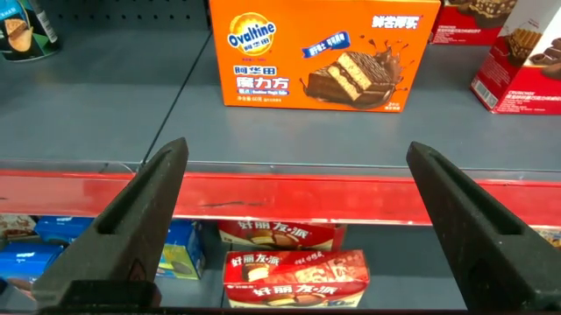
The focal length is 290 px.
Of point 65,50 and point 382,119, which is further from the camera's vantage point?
point 65,50

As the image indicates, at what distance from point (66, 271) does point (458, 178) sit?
4.54 inches

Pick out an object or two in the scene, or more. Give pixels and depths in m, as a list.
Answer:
- orange wafer box (324, 52): 0.250 m

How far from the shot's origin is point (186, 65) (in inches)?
14.26

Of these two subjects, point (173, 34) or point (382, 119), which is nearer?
point (382, 119)

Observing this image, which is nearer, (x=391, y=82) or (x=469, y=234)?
(x=469, y=234)

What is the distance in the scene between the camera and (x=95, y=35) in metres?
0.427

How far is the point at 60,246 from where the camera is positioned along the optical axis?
499mm

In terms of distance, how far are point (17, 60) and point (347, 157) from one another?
16.56 inches

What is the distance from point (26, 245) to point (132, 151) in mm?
420

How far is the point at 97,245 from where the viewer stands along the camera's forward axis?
0.232 ft

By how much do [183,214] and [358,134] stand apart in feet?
0.549

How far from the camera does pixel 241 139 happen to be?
10.13 inches

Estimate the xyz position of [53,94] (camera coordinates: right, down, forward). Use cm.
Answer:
(-24.4, -6.5, 31.1)

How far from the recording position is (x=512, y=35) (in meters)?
0.258

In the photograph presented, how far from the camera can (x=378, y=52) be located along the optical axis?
24.5cm

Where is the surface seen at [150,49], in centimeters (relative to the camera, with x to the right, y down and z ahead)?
(-17.7, -14.5, 39.5)

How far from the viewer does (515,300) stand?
0.065 meters
